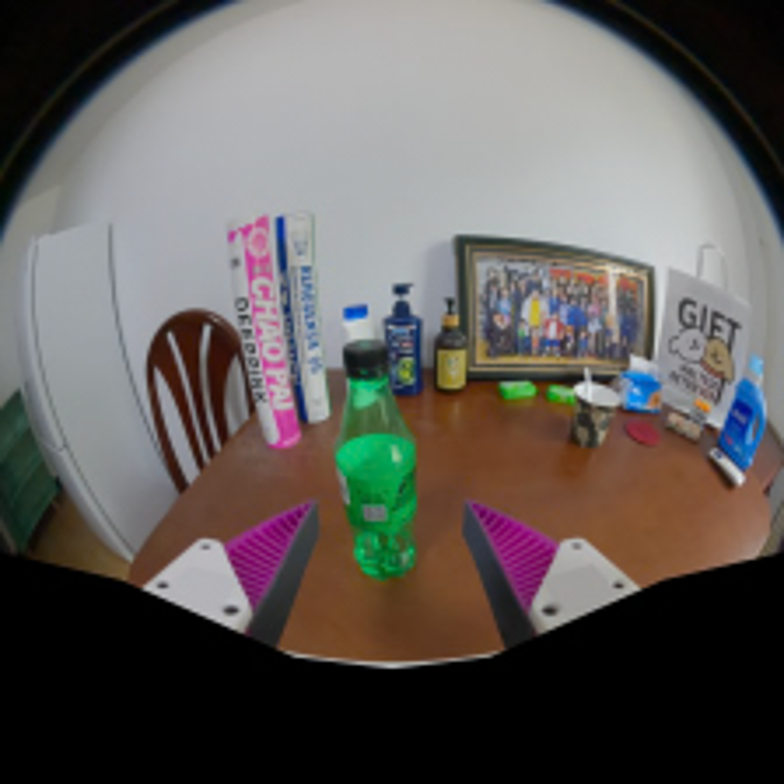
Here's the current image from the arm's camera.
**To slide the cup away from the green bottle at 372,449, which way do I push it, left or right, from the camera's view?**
right

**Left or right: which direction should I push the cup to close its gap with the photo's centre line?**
left

